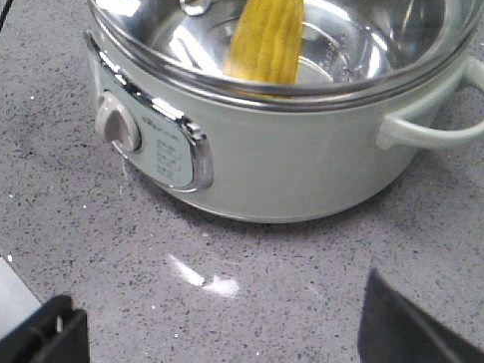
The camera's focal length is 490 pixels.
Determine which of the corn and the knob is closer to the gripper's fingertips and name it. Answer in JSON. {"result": "knob"}
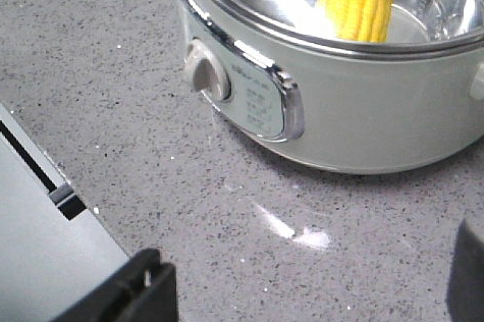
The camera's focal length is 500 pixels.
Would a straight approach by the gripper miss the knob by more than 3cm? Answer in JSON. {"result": true}
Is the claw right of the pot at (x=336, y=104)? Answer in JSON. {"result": false}
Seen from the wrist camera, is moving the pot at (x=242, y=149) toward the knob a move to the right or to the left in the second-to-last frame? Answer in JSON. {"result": "left"}
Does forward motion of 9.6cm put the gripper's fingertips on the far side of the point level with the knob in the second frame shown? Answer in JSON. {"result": false}
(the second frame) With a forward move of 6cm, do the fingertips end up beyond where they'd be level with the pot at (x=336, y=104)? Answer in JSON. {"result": false}
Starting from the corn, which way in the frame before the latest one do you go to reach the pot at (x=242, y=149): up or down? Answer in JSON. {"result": "down"}
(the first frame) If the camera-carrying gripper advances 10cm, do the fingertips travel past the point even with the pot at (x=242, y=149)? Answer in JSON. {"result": false}
